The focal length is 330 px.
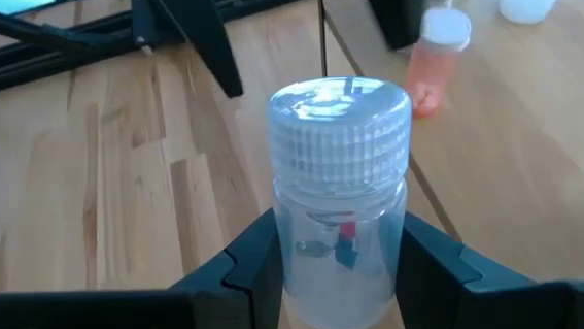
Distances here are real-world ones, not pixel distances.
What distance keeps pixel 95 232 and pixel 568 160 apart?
1.359ft

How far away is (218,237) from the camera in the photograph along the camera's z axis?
34.0 cm

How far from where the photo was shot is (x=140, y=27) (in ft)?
1.555

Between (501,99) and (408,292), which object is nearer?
(408,292)

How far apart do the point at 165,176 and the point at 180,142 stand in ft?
0.151

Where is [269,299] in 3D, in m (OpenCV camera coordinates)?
(-0.005, 0.031, 0.077)

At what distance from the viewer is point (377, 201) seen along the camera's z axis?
3.10 inches

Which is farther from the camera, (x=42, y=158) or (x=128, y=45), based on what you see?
(x=128, y=45)

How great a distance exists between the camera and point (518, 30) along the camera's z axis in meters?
0.226

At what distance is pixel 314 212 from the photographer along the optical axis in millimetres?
80

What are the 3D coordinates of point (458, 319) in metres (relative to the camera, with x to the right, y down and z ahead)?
(0.031, 0.028, 0.059)

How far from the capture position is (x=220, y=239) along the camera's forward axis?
1.110 feet

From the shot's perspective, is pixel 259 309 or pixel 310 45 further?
pixel 310 45

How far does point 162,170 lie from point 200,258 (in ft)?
0.387

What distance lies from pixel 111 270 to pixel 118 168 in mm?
120

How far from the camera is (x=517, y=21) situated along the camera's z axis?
229 mm

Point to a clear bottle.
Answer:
(339, 199)

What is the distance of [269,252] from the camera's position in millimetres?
75
